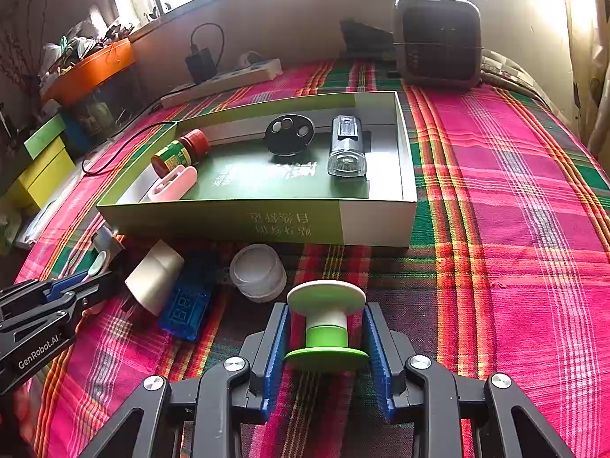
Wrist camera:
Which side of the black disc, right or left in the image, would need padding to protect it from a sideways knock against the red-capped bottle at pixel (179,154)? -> Left.
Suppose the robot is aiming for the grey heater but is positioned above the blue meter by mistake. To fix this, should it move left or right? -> Right.
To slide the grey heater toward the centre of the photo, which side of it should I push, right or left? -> Right.
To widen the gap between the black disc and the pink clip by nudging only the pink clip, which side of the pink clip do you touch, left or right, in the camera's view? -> Right.
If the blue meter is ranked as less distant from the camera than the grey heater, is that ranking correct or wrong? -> Correct.
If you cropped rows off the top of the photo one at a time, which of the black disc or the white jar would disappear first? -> The black disc.
